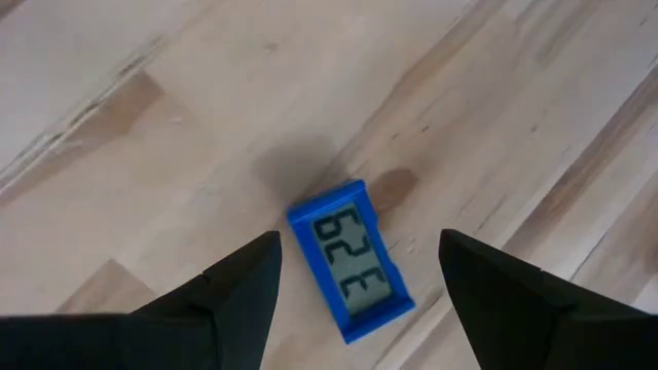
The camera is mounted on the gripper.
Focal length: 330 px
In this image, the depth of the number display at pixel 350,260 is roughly 14.1 centimeters.
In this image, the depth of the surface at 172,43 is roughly 13.5 centimeters.
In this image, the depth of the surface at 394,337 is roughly 15.9 centimeters.
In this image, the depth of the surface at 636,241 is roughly 19.0 centimeters.
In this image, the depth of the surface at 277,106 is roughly 14.5 centimeters.
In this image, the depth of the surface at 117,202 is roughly 13.3 centimeters.
